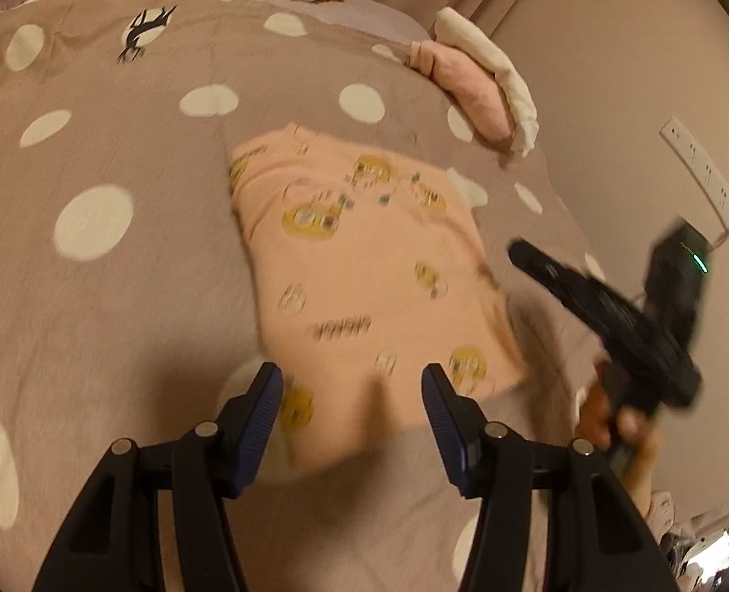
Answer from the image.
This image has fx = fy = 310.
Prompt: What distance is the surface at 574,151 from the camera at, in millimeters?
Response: 820 mm

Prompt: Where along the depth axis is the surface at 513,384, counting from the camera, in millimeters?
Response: 223 mm

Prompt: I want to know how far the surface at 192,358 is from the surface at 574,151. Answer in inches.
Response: 47.5 in

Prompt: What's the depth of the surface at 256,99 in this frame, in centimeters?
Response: 28.2 cm

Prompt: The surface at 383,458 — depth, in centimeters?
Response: 15.9 cm

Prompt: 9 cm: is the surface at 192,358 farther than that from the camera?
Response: yes

